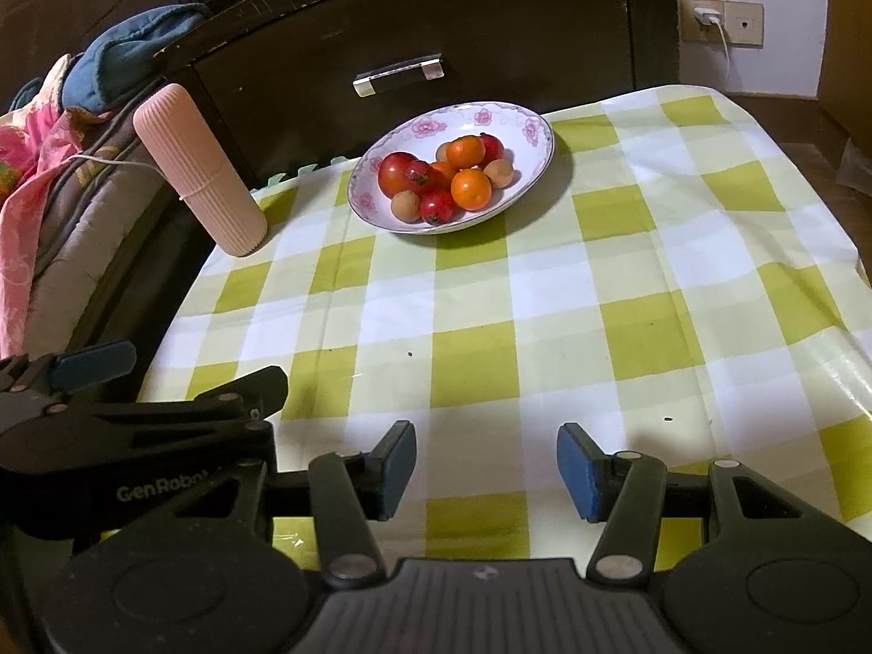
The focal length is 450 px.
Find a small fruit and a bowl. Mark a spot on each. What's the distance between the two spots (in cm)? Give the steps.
Small fruit: pixel (469, 189), depth ≈ 34.7 cm
Bowl: pixel (527, 137), depth ≈ 38.9 cm
Difference in the image plane ≈ 8.3 cm
Depth difference = 38.9 − 34.7 = 4.2 cm
Distance = √(difference in the image plane² + depth difference²) = √(8.3² + 4.2²) = 9.3 cm
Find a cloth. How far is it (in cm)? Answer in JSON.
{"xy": [671, 296], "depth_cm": 28.1}
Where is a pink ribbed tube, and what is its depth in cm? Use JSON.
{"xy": [169, 123], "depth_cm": 28.7}
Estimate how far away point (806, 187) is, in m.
0.287
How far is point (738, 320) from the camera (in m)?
0.257
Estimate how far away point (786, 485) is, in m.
0.193
